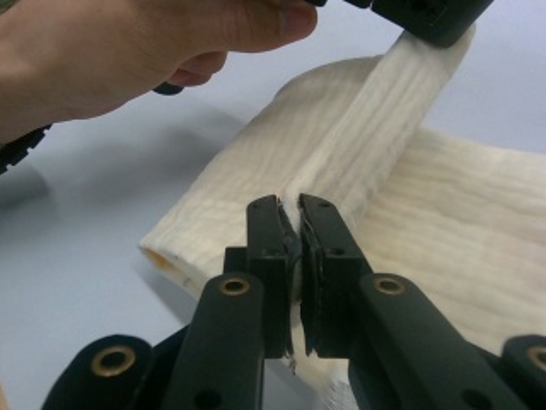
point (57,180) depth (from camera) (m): 0.241
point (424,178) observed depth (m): 0.196
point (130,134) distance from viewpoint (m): 0.261
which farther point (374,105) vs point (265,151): point (265,151)
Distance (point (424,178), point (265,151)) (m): 0.084
